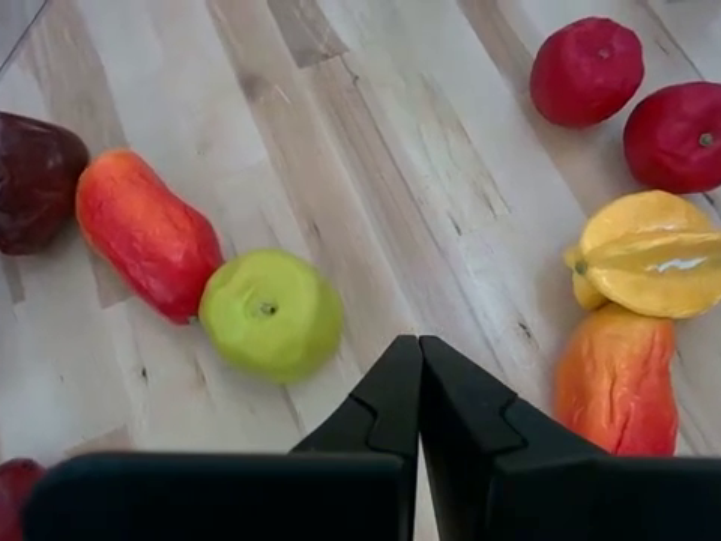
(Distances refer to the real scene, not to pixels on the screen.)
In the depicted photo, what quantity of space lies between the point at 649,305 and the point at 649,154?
97mm

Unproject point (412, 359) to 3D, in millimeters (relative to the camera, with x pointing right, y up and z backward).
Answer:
(10, -16, -90)

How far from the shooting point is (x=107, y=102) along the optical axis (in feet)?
1.157

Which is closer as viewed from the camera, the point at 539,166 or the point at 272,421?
the point at 272,421

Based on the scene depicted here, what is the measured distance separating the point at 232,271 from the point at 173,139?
146mm

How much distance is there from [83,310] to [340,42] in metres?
0.256

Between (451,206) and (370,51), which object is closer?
(451,206)

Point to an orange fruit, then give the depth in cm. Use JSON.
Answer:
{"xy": [619, 382], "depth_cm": 23.7}

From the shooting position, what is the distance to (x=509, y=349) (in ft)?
0.960

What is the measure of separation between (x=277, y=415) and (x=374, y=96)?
225mm

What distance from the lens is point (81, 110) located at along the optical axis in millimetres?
352

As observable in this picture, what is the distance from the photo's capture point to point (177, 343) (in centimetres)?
30.1

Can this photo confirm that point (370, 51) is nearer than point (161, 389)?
No

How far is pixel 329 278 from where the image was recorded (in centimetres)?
30.9

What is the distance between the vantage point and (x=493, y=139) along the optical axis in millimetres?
334

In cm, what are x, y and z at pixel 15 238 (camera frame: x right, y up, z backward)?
(-19.8, 1.9, -28.4)

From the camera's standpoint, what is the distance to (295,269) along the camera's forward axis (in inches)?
9.77

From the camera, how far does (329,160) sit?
33.3cm
